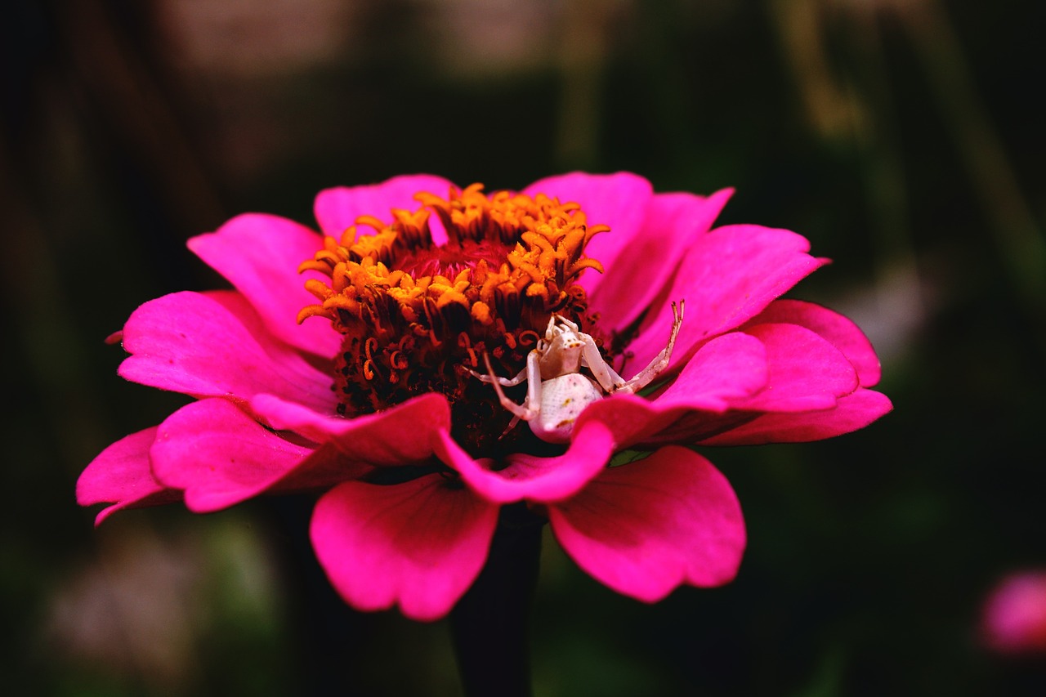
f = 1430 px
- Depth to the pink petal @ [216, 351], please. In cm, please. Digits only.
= 10
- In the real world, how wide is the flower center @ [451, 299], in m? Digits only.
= 0.02
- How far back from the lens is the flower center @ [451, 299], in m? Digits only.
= 0.09
